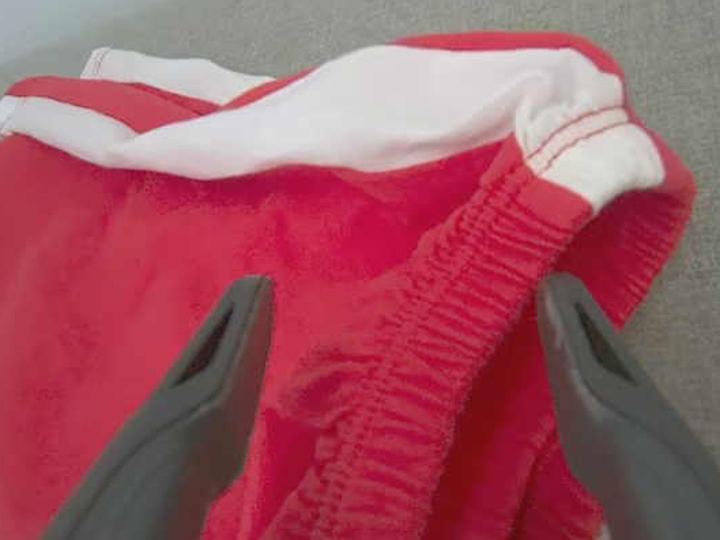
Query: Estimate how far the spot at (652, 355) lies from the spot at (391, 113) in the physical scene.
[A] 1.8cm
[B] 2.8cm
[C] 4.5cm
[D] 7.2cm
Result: D
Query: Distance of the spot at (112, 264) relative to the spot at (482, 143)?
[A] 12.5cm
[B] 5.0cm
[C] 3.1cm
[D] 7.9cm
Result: A
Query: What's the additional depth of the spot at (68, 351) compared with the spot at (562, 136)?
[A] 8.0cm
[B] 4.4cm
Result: A
